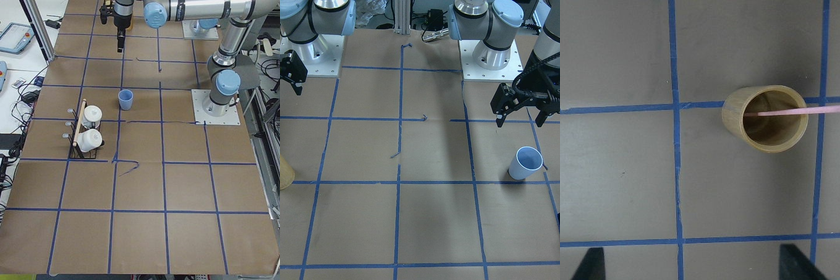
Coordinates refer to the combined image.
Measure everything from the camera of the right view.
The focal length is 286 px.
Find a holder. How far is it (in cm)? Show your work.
Position in the image: (734, 116)
Edges: (765, 86), (765, 152)
Span in the image = 152 − 86 = 66 px
Actual span ≈ 8.0 cm
Distance from the camera = focal length × actual span ÷ span in the image = 286 × 8.0 ÷ 66 = 34.7 cm
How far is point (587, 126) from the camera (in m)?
0.479
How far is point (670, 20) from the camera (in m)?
0.447
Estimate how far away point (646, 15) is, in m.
0.446
